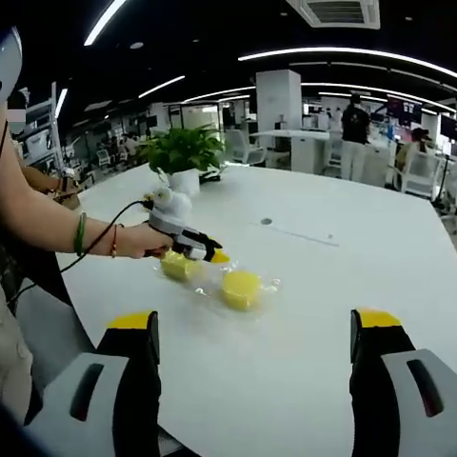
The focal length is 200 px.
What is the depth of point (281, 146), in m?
4.30
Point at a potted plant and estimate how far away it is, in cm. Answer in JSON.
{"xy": [178, 152], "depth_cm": 72.0}
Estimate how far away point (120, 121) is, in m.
4.40
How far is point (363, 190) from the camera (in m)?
0.87
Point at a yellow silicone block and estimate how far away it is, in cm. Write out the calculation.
Pixel: (241, 285)
Edges: (222, 290), (259, 290)
Apparent span = 259 - 222 = 37 px
True span ≈ 7.1 cm
Distance from the camera = focal length · true span / apparent span = 200 · 7.1 / 37 = 38.4 cm
